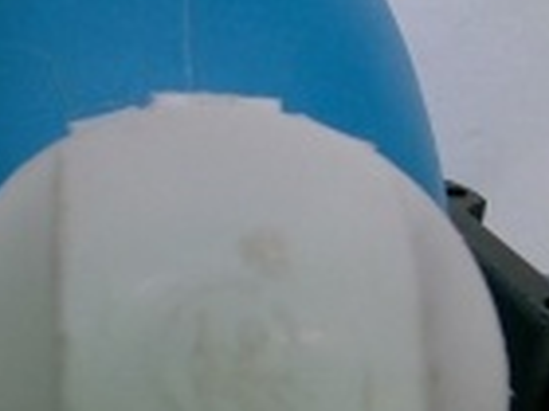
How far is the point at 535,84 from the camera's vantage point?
0.424 m

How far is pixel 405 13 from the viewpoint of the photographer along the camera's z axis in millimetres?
415

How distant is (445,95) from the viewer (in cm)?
41.8

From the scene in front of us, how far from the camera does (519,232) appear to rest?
0.422 m
